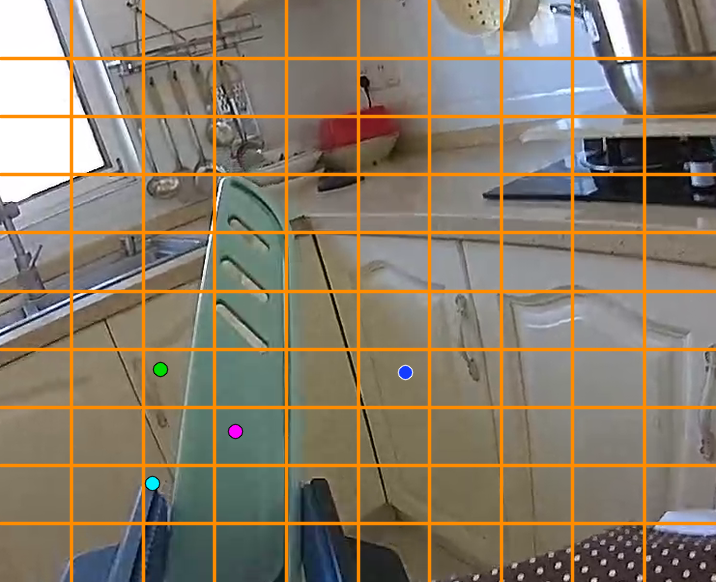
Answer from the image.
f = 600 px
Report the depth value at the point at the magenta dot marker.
Estimated at 120mm.
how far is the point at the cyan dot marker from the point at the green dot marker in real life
223mm or so.
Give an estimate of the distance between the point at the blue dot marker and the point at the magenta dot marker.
Best guess: 1007mm.
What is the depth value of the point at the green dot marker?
1028mm, roughly.
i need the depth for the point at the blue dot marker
It's roughly 1113mm from the lens.
